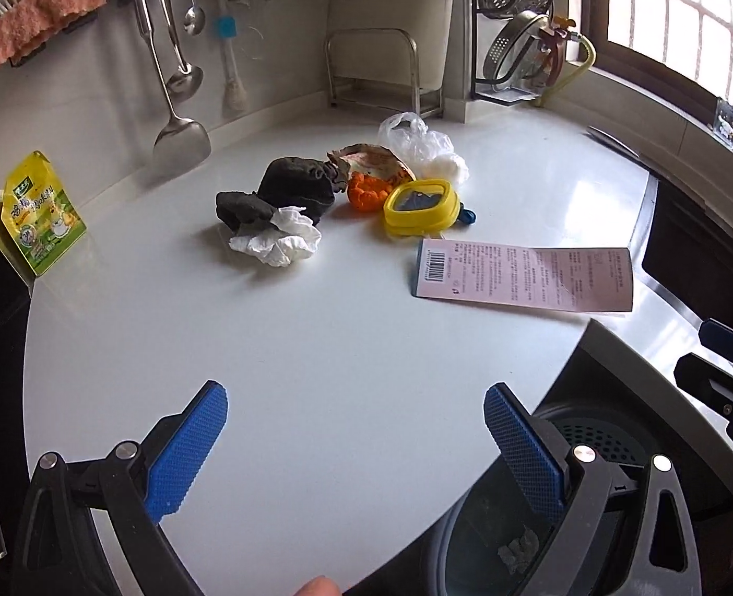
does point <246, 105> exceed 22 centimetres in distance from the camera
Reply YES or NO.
YES.
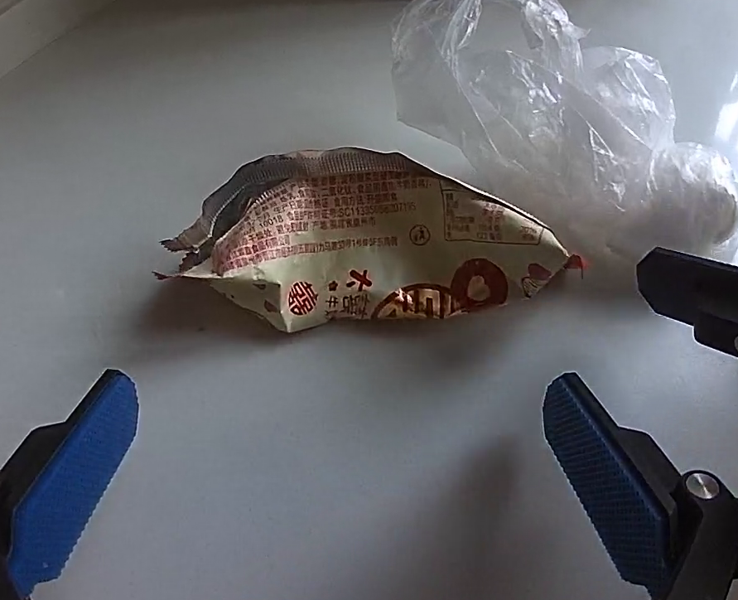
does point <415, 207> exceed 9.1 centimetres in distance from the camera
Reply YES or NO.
YES.
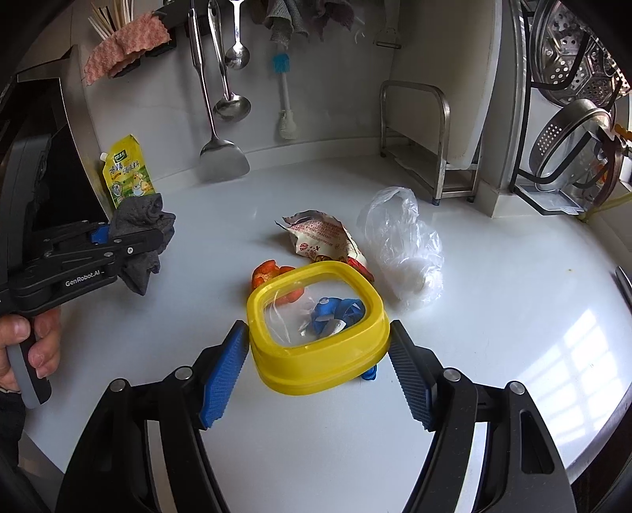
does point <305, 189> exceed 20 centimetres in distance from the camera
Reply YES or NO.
YES.
